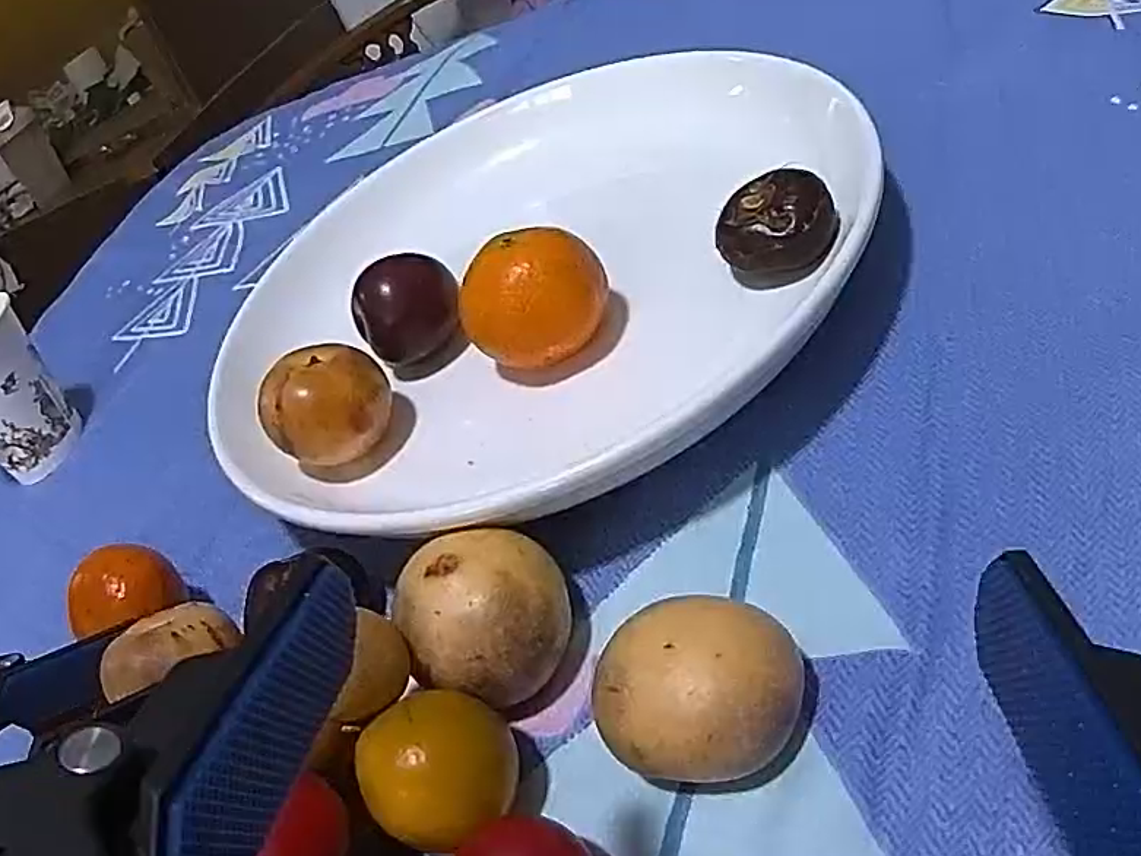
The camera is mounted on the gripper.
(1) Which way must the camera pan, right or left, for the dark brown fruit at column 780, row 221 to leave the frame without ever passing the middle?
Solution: left
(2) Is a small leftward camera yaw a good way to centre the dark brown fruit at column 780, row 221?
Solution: no
